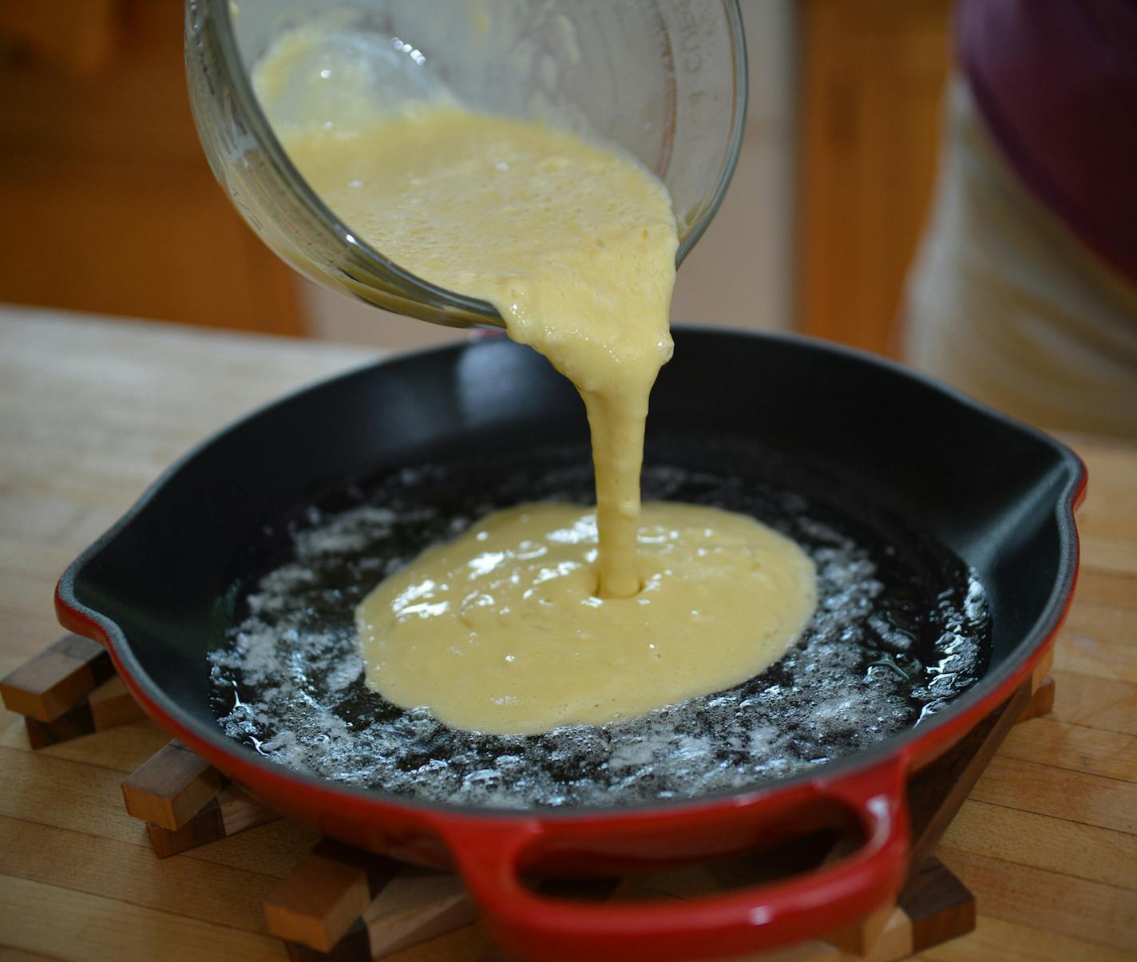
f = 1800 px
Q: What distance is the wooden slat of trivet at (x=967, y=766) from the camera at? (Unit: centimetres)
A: 43 cm
